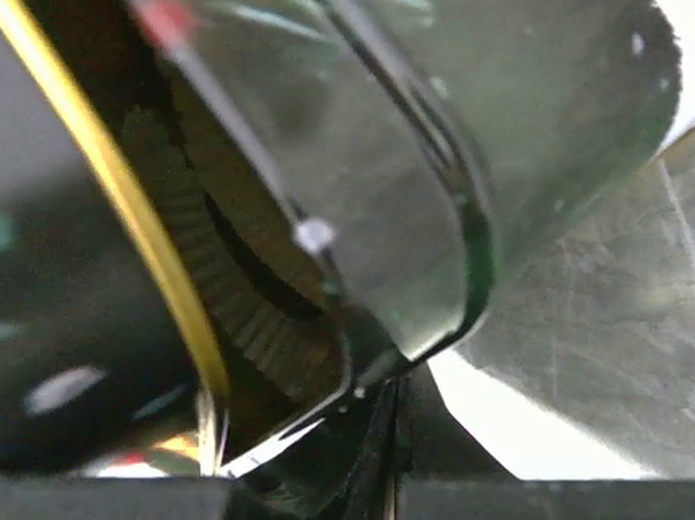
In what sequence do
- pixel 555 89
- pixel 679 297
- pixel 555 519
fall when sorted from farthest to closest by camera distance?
1. pixel 679 297
2. pixel 555 89
3. pixel 555 519

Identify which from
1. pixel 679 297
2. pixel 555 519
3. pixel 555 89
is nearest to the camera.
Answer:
pixel 555 519

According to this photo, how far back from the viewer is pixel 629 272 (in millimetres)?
93

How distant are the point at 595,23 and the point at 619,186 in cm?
2.3

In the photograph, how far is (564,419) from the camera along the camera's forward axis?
0.417 feet

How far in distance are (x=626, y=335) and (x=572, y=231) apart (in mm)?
20

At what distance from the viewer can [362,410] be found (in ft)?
0.347

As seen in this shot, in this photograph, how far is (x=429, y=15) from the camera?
61mm

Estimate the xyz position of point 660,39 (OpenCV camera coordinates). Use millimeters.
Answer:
(33, -24, 65)

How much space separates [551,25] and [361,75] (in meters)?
0.021

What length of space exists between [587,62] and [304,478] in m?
0.058

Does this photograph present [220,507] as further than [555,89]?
No

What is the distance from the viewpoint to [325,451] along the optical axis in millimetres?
89

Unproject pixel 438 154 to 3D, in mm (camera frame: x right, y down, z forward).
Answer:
(9, -10, 63)

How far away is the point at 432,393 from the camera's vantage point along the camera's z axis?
114mm

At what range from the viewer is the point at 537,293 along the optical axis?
0.113 m

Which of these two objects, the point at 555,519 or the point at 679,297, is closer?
the point at 555,519

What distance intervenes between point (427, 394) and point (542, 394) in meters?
0.032

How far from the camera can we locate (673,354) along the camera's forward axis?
0.094 metres

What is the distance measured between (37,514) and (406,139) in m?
0.043

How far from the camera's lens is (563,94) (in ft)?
0.214

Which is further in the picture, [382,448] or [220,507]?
[382,448]

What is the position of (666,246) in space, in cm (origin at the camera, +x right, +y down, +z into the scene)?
(4.5, -0.2, 8.5)
